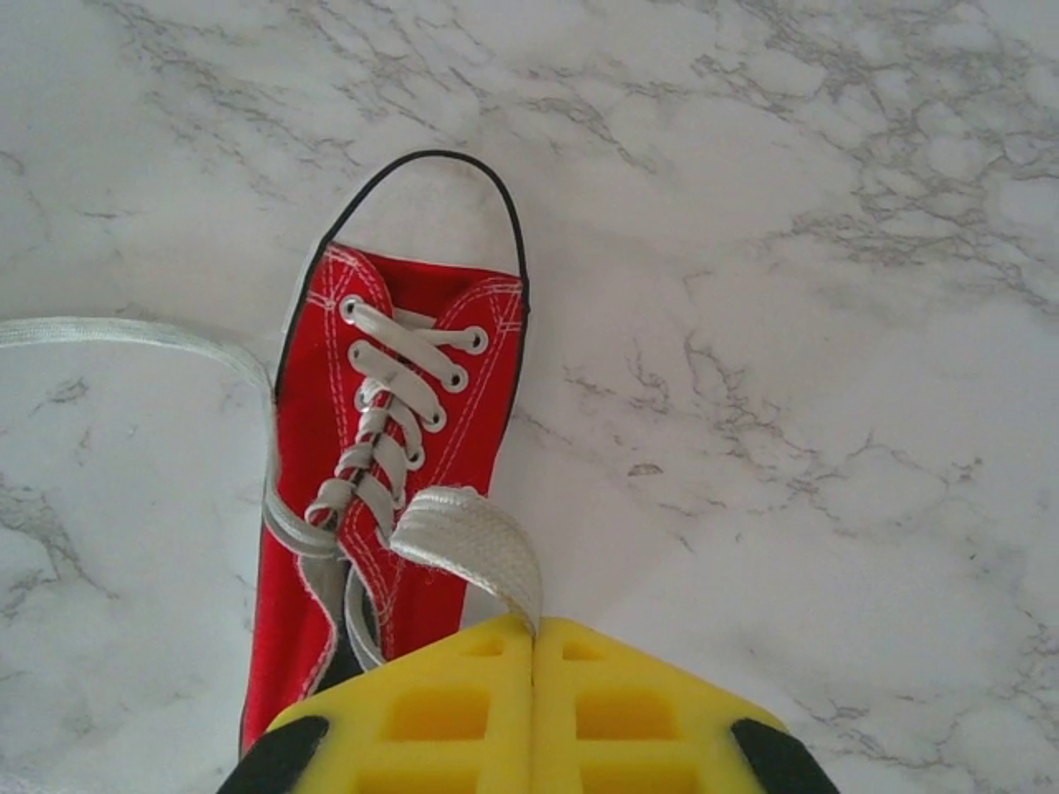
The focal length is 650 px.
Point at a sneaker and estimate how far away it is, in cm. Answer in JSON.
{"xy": [402, 348], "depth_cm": 21.9}
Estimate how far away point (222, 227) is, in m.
0.26
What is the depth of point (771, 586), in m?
0.27
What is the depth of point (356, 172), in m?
0.27
